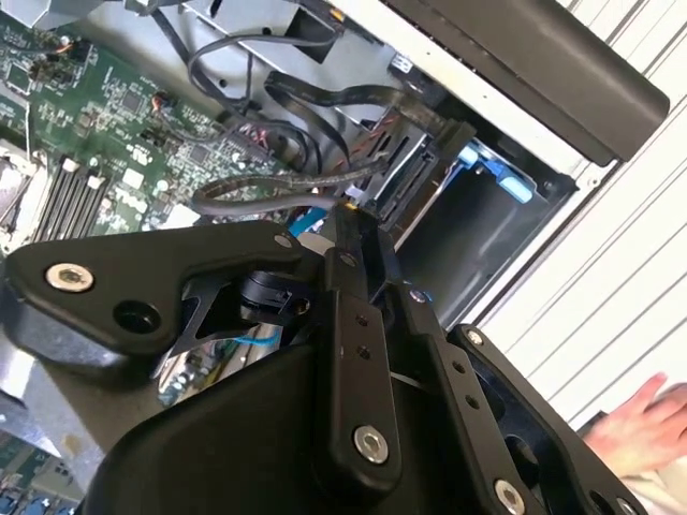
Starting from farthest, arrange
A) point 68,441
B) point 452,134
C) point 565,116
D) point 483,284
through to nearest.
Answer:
1. point 483,284
2. point 565,116
3. point 452,134
4. point 68,441

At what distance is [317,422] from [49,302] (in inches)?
1.79

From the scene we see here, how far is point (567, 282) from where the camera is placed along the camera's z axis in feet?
1.242

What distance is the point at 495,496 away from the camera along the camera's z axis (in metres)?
0.066

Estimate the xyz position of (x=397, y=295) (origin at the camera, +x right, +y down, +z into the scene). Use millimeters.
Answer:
(16, 12, 124)

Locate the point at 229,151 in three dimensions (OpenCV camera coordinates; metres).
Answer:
(-0.087, -0.080, 0.326)

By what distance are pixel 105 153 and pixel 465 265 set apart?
11.11 inches

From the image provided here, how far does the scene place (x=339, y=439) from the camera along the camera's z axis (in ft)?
0.209

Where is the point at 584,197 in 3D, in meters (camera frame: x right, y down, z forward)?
(0.106, -0.025, 0.185)

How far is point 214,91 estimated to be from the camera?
31.5cm

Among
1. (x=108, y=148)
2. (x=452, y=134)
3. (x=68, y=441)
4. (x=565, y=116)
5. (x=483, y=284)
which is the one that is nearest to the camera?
(x=68, y=441)

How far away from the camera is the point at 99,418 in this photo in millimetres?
62

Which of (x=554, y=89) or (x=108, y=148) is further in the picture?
(x=108, y=148)

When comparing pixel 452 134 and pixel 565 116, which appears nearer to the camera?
pixel 452 134

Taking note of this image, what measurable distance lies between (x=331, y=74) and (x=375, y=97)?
0.312ft

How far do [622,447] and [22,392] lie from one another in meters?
0.710

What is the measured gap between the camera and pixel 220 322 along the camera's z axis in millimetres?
105

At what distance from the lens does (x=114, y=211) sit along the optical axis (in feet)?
1.136

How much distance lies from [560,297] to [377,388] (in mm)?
363

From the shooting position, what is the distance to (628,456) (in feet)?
1.882

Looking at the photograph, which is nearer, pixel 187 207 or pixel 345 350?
pixel 345 350

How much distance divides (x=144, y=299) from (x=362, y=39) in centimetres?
19.8

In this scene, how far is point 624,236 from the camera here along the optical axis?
1.178 ft
